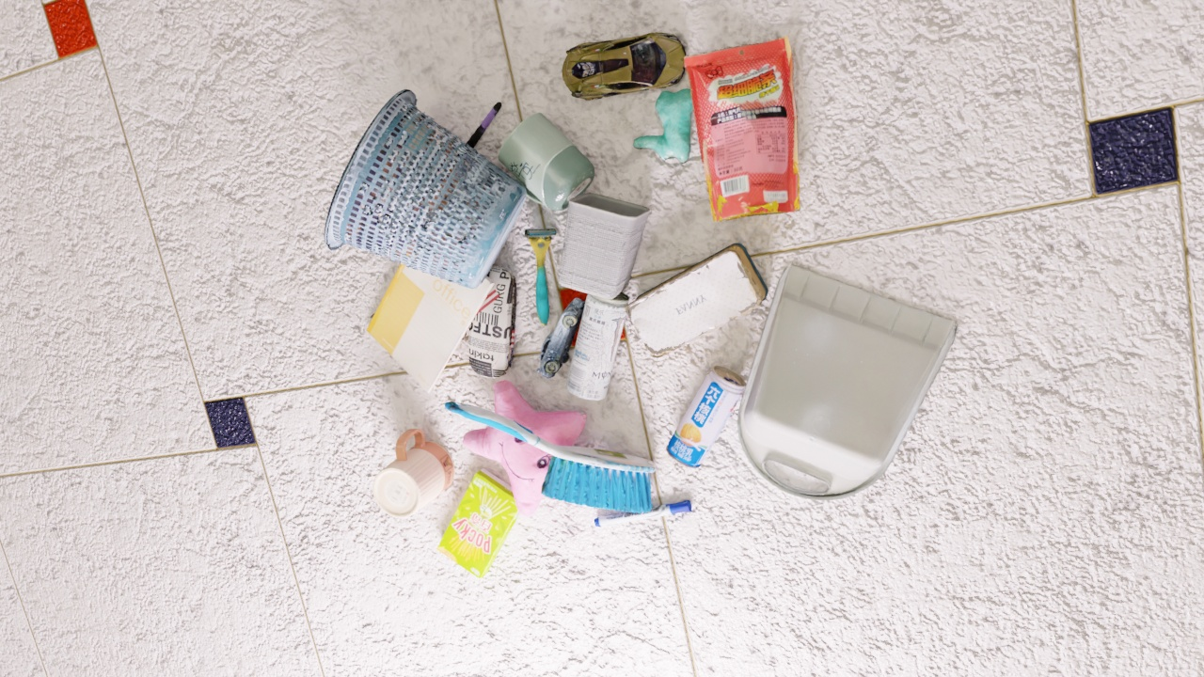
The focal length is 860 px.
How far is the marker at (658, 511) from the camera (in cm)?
122.8
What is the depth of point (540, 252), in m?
1.17
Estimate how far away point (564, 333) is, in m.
1.17
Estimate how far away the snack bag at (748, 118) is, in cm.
104.6
